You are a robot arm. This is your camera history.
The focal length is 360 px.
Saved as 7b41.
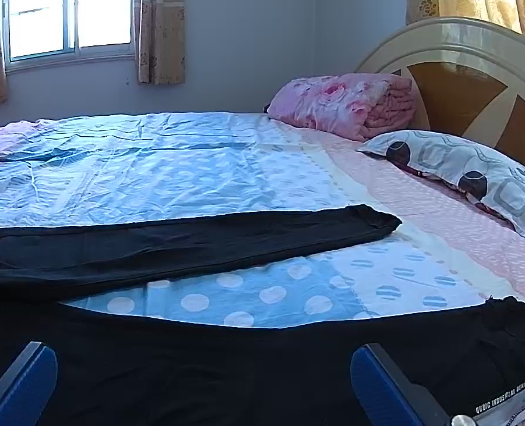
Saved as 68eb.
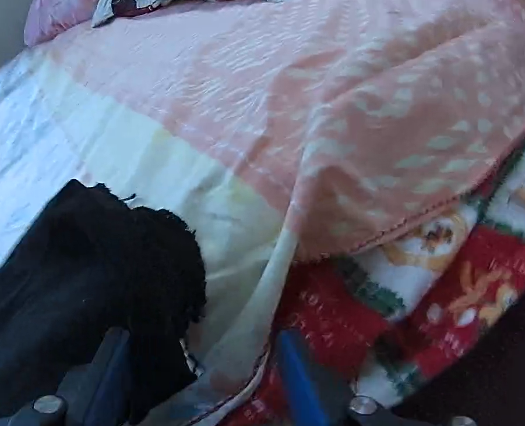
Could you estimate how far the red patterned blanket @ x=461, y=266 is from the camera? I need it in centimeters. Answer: 15.8
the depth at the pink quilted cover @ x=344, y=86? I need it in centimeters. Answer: 17.6
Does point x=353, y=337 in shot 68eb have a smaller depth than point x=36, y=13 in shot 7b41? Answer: yes
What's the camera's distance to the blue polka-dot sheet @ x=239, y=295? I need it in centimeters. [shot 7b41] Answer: 40.5
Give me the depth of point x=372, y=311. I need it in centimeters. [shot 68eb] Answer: 14.9
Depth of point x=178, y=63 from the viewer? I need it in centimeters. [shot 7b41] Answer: 217.5
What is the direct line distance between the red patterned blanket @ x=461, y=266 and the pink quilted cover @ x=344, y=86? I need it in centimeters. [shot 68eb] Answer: 10.7
